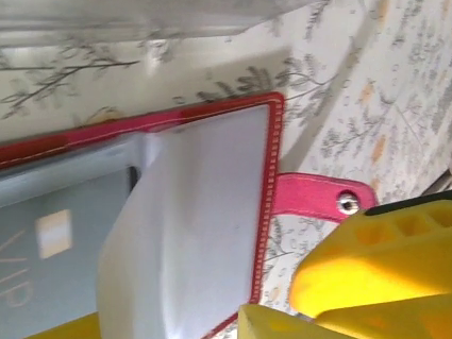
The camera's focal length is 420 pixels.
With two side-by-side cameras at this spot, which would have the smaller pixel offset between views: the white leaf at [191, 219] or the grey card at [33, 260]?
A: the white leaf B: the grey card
A: the white leaf
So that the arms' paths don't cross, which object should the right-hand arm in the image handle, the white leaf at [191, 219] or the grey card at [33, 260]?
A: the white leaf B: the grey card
A: the white leaf
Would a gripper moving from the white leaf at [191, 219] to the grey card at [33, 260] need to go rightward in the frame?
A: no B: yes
A: no
